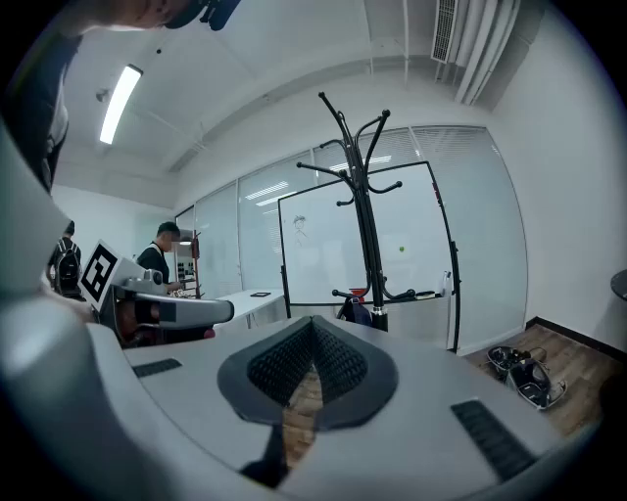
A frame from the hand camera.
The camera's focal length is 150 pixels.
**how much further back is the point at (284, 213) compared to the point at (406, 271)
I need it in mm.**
334

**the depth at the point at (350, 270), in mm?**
979

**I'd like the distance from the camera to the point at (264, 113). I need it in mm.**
1750

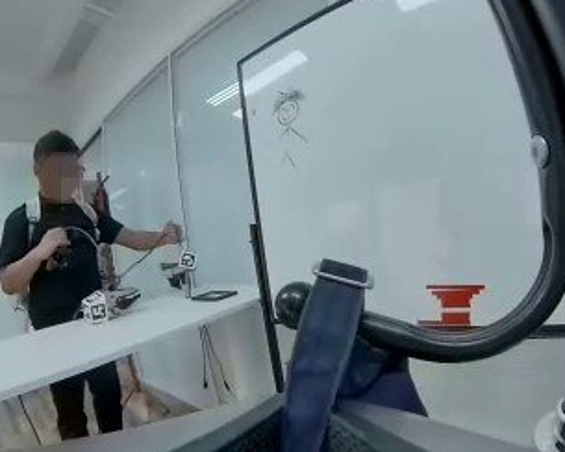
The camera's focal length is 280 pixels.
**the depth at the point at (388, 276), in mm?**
631

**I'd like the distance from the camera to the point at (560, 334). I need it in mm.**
394

